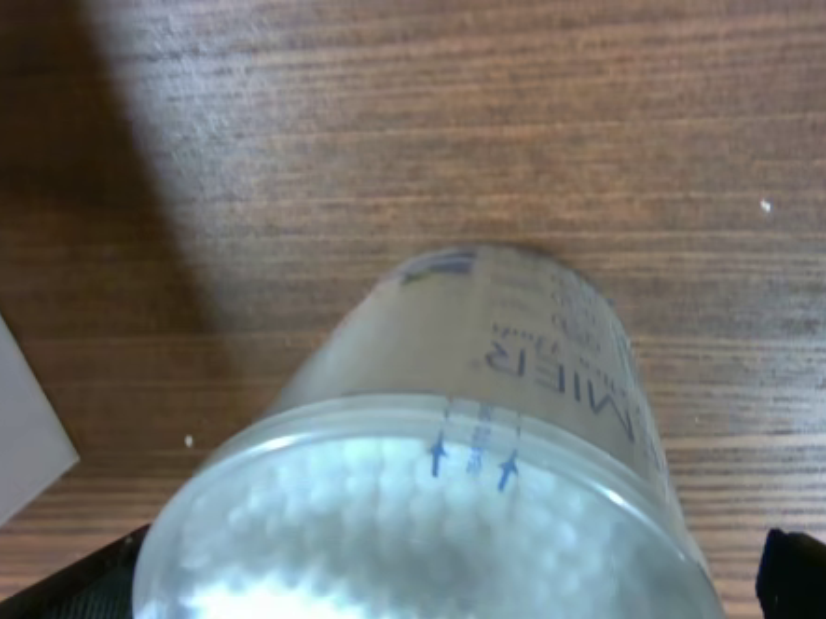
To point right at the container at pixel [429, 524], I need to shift 0.6 centimeters left and 2.4 centimeters up.
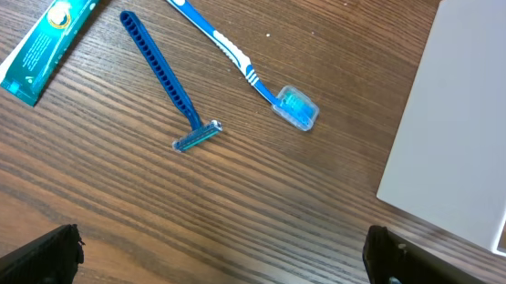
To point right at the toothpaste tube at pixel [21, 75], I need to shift 14.8 centimeters left and 1.8 centimeters up.
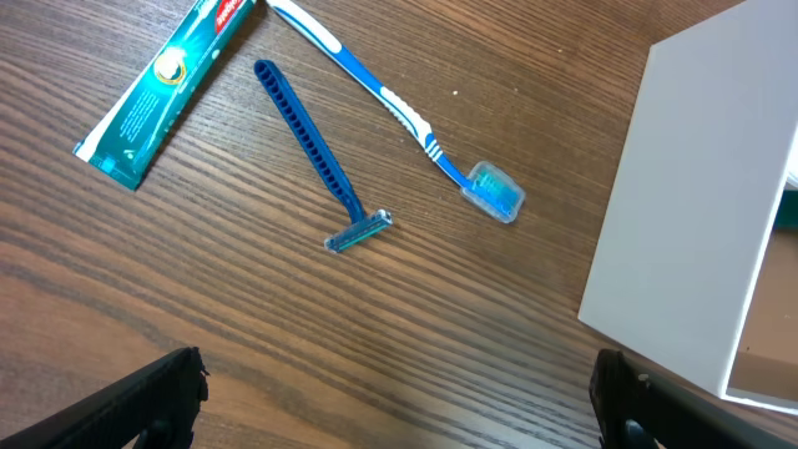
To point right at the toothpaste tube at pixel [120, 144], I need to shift 14.9 centimeters left and 1.7 centimeters up.
